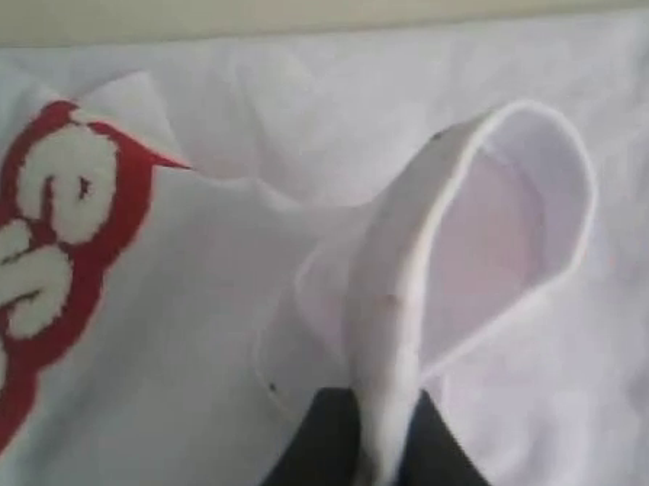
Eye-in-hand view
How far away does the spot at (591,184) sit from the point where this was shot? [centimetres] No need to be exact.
23

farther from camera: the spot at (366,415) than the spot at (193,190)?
No

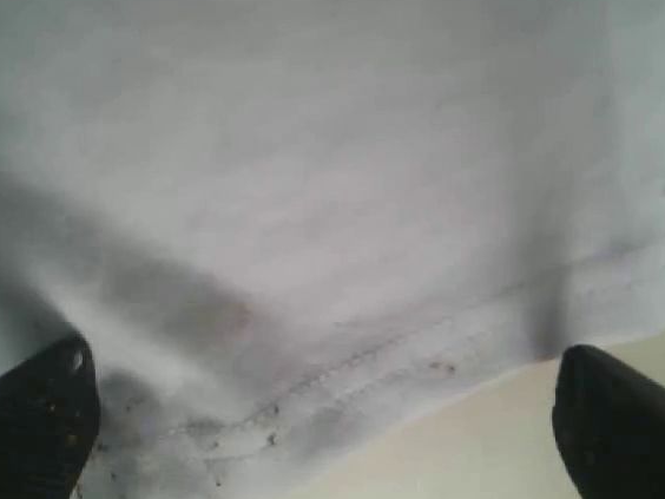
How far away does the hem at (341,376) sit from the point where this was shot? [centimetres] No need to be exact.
14

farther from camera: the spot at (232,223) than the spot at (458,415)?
No

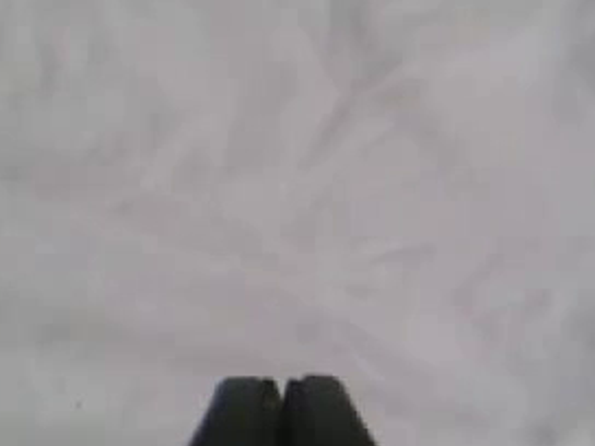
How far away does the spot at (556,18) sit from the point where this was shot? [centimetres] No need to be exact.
30

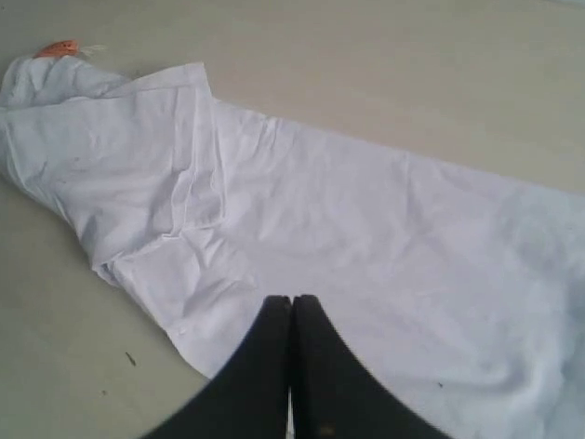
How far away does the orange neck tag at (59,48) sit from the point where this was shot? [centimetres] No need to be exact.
53

